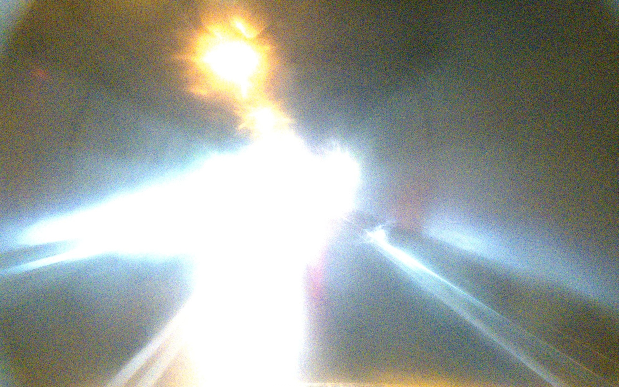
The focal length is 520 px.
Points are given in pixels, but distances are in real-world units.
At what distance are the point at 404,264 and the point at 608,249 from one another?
4.70 metres

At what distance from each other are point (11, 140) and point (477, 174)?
10.5 metres

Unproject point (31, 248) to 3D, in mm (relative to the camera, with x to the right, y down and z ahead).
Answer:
(-6345, 1238, 11653)

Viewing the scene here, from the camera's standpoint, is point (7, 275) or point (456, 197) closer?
point (7, 275)

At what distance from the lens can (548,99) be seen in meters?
7.99

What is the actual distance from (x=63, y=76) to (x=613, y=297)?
42.4 ft

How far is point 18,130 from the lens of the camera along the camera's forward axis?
39.4 ft

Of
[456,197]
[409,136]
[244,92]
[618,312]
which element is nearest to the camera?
[618,312]

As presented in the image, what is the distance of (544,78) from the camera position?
26.2ft

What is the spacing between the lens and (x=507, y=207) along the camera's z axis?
943 centimetres

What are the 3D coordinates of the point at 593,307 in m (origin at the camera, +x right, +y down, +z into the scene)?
(3.30, 1.32, 6.16)

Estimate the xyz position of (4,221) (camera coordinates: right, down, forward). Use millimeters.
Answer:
(-6707, 640, 11272)

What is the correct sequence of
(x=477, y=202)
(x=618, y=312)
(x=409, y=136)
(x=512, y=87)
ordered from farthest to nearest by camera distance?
(x=409, y=136)
(x=477, y=202)
(x=512, y=87)
(x=618, y=312)

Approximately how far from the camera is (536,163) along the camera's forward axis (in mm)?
8534

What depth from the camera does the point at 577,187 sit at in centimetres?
727

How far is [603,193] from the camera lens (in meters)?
6.72

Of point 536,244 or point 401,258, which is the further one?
point 401,258

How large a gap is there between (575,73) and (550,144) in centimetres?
141

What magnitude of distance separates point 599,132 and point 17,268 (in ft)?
31.1

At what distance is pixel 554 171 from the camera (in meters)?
7.86

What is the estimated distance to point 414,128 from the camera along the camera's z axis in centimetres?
1735

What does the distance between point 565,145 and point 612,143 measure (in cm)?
116

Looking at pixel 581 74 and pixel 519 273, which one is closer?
pixel 581 74
